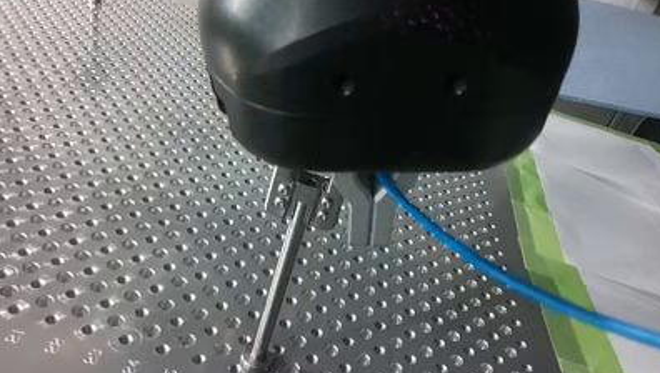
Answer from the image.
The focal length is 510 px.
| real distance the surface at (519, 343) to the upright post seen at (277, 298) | 192mm |
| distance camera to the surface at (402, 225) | 427mm |
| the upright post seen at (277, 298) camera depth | 251mm |
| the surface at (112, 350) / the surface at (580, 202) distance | 507mm |
